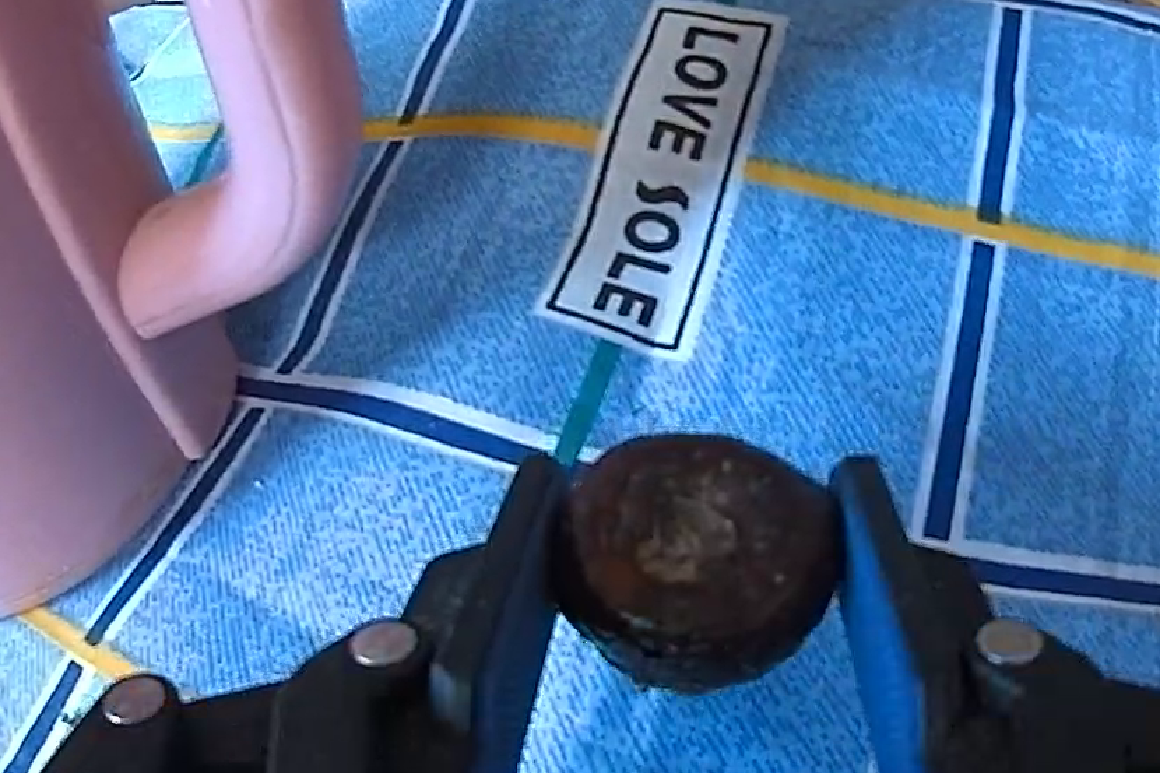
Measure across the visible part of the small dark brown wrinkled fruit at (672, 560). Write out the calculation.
Actual size ≈ 3.5 cm
Edge pixels: (561, 546), (839, 581)
Apparent size = √((839 - 561)² + (581 - 546)²) = 280 px
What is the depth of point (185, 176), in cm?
23.9
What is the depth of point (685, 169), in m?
0.207
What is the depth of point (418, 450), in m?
0.172
